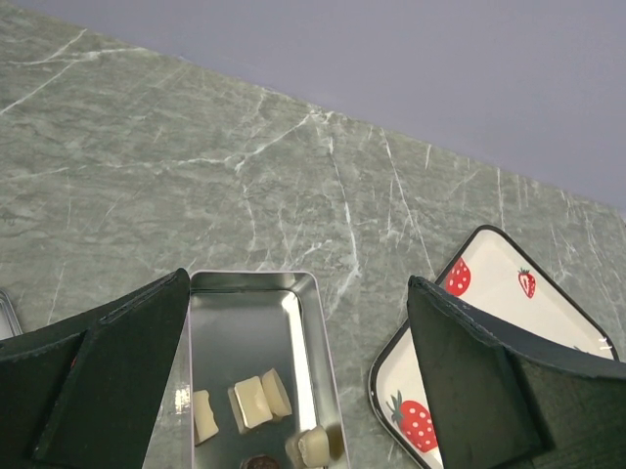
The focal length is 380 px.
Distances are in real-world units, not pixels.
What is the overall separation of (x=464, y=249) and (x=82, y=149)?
1.518 feet

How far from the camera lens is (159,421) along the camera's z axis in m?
0.29

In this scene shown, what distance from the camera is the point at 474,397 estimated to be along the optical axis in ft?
0.29

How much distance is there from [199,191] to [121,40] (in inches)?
9.39

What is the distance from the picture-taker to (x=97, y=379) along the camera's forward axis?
0.288 ft

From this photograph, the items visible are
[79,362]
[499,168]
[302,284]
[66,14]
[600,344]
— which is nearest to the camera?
[79,362]

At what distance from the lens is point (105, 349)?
0.297 ft

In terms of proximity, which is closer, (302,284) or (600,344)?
(302,284)

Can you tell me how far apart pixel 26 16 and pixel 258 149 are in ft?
0.99

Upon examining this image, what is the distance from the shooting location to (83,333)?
8.5 cm

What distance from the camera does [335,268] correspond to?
43.2cm

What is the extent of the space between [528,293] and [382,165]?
0.899 feet

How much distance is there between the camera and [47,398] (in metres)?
0.07

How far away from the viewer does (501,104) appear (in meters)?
0.56

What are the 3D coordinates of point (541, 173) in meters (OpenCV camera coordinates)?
(0.424, -0.117, 0.699)

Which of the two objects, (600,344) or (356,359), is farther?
(600,344)

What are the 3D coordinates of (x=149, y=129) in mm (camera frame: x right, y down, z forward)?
(-182, -120, 426)

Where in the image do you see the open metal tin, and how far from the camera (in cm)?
(318,333), 35.1 cm
